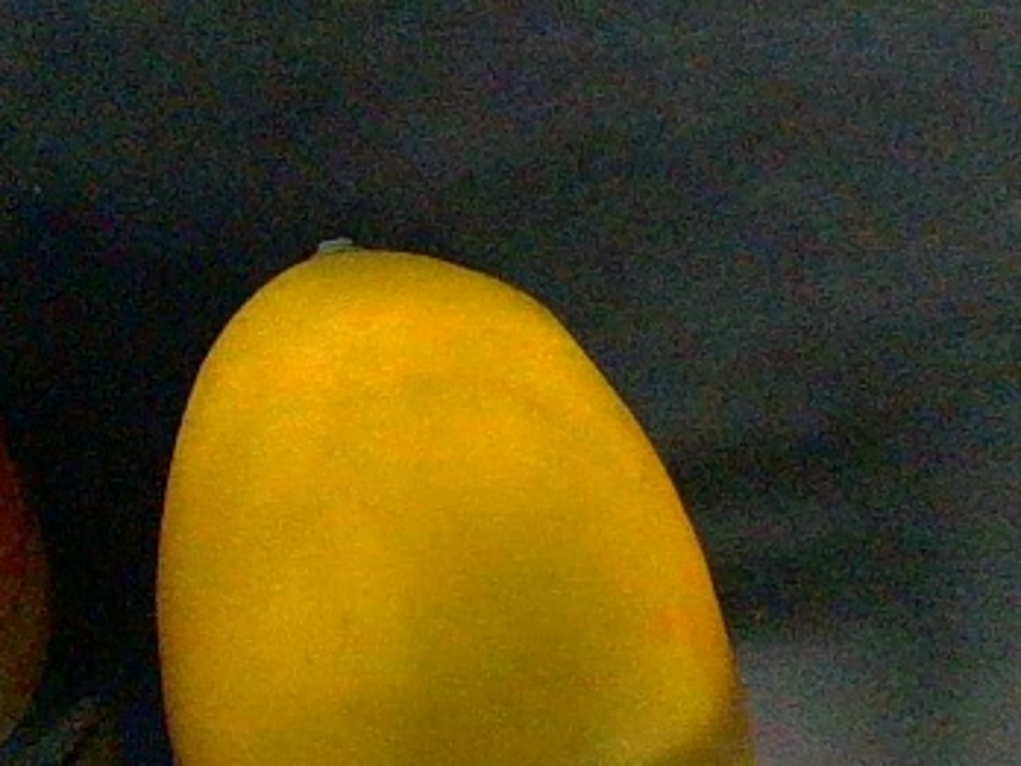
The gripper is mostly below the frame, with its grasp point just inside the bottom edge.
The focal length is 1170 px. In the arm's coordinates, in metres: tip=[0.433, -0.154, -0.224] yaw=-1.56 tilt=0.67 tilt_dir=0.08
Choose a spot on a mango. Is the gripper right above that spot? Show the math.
Mango: pixel (423, 603)
Where the gripper would land: (571, 730)
Offset right in the picture: about -0.012 m
Offset up in the picture: about 0.011 m
Picture right, in the arm's axes = (cos(yaw), sin(yaw)) = (cos(-1.56), sin(-1.56)) = (0.011, -1.000)
Picture up, in the arm's axes = (-sin(yaw), cos(yaw)) = (1.000, 0.011)
Move = offset right * picture right + offset up * picture up = -0.012 * (0.011, -1.000) + 0.011 * (1.000, 0.011) = (0.011, 0.012) m
Target = tip + move = (0.433, -0.154) + (0.011, 0.012) = (0.444, -0.142) m
Length of the move = sqrt(0.011^2 + 0.012^2) = 0.016 m
Lined up (within 0.02 m)? 0.016 < 0.02, so yes
